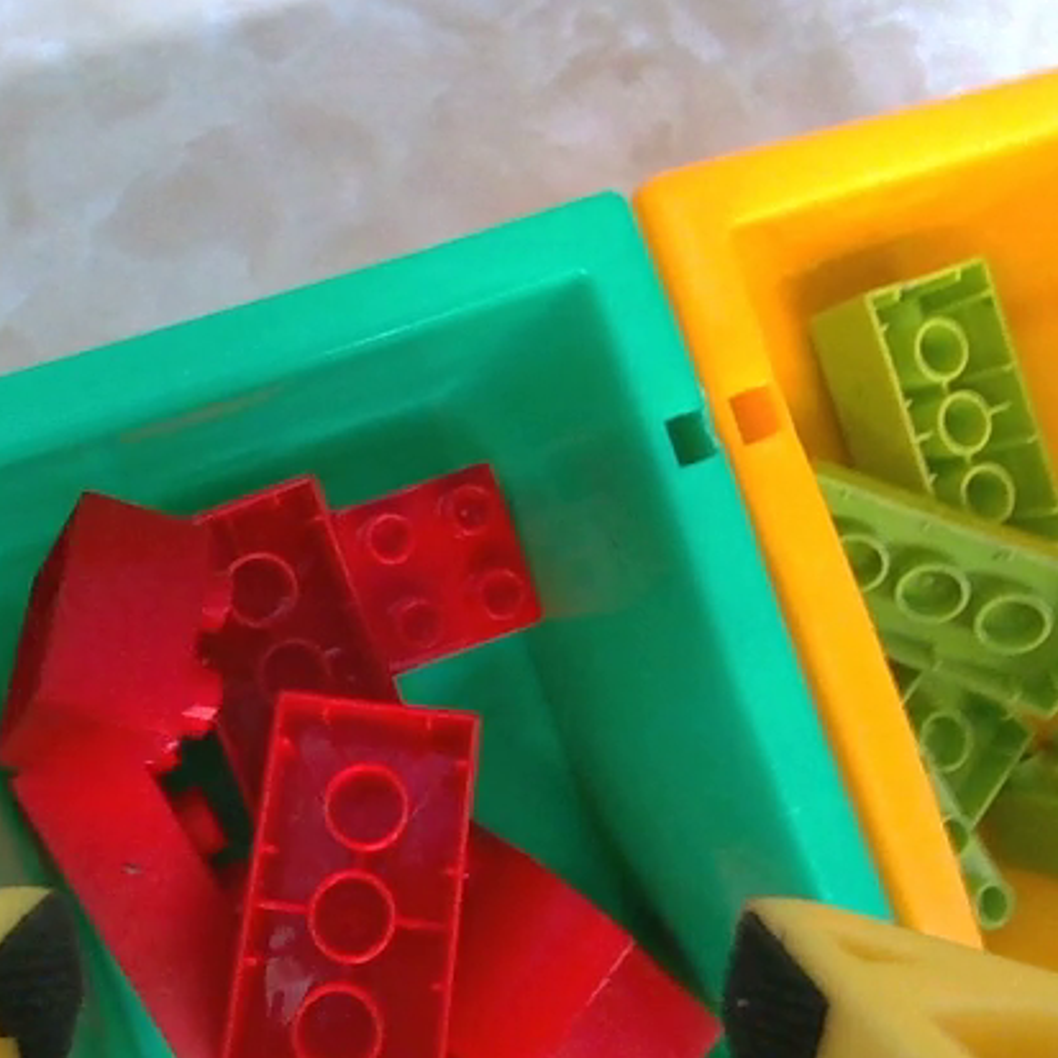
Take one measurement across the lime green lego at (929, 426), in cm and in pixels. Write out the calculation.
True span ~ 3.7 cm
Edge pixels: (850, 452), (1026, 396)
Span in the image = sqrt((1026 - 850)**2 + (452 - 396)**2) = 185 px
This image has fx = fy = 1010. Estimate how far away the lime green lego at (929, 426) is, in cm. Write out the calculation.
Distance from the camera = focal length * true span / span in the image = 1010 * 3.7 / 185 = 20.2 cm
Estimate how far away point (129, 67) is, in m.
0.20
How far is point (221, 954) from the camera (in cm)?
15.7
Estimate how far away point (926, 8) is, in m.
0.24
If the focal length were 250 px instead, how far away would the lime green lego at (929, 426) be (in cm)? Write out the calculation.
Distance from the camera = focal length * true span / span in the image = 250 * 3.7 / 185 = 5.0 cm
